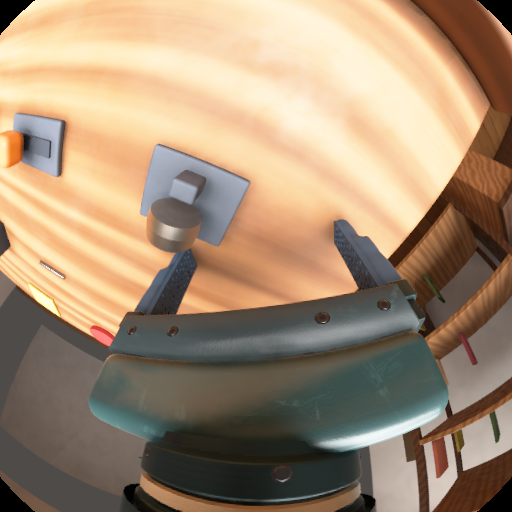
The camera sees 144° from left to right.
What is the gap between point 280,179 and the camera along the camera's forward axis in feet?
0.41

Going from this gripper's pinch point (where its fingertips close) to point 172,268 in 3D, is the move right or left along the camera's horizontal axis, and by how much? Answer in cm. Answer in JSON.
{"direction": "left", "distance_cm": 6.0}

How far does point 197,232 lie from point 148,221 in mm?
30

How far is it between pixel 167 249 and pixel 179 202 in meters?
0.03

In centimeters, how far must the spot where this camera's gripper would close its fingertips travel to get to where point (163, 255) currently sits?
8.6

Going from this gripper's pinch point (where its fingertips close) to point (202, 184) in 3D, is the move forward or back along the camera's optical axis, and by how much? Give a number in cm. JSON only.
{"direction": "back", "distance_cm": 4.3}

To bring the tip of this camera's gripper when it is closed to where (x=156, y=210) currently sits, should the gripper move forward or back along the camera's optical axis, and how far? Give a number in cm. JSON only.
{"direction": "back", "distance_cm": 4.9}

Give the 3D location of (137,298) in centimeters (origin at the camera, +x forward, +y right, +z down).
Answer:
(20.5, -13.7, 4.9)

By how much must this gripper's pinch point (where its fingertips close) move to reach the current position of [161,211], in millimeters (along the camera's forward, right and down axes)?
(-47, -57, -16)

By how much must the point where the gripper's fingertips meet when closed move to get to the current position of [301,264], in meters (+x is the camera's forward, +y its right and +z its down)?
(0.014, 0.034, 0.016)

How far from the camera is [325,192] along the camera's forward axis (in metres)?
0.13

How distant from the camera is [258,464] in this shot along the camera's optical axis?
0.073ft

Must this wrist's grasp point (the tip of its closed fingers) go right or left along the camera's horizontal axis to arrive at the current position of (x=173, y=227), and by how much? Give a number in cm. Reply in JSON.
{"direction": "left", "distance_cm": 4.7}

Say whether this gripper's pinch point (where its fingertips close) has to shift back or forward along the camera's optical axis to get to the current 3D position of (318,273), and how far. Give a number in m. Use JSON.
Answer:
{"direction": "forward", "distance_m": 0.020}

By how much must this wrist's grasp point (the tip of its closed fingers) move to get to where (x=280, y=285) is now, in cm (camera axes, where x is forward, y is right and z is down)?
(3.0, 1.8, 3.6)

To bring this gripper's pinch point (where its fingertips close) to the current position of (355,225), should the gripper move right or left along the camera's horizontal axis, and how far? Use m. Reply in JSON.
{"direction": "right", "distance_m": 0.072}

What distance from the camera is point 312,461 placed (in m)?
0.02

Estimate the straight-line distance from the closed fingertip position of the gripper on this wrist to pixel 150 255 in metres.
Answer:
0.10

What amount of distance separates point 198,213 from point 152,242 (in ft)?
0.11

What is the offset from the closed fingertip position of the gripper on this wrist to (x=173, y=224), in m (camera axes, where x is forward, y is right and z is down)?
(-0.050, -0.048, -0.008)
